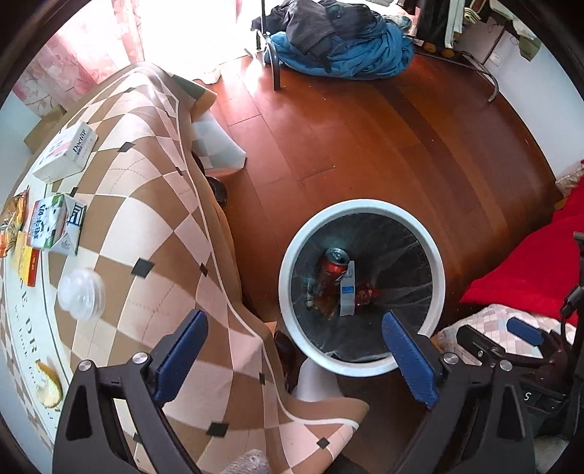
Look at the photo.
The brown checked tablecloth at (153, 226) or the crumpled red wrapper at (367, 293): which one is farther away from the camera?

crumpled red wrapper

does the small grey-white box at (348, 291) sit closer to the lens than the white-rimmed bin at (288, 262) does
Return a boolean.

false

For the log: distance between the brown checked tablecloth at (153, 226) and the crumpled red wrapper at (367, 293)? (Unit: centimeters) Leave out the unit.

45.9

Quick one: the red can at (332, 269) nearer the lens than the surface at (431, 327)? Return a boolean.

false

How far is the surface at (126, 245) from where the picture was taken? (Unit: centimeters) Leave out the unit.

13.0

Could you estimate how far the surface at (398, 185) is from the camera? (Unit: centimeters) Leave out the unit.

61.7

